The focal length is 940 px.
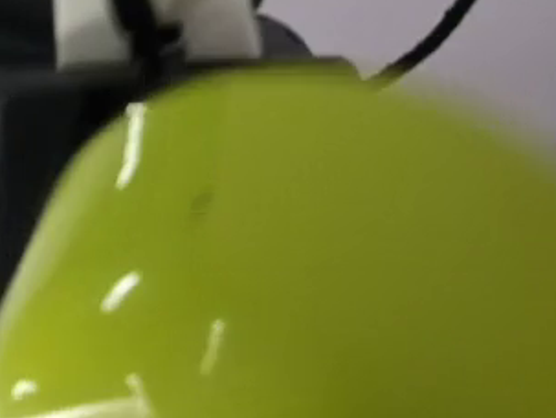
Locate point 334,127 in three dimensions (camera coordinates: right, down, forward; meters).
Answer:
(0.007, -0.010, 0.112)

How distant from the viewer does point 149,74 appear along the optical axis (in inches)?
8.50

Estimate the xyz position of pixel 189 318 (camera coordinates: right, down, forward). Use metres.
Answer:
(-0.010, 0.012, 0.103)

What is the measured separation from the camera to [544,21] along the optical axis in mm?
817

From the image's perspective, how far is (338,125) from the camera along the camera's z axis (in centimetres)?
11.2

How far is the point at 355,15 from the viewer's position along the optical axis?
0.803 meters

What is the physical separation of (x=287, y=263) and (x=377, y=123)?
0.073ft

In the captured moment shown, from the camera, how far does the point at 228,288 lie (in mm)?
102

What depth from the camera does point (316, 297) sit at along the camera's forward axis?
101 mm

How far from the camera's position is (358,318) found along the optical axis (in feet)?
0.335

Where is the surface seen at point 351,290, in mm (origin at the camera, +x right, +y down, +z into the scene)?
(8, 9, 102)

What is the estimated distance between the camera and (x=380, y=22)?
0.807 meters

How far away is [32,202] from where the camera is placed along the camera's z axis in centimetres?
18.4
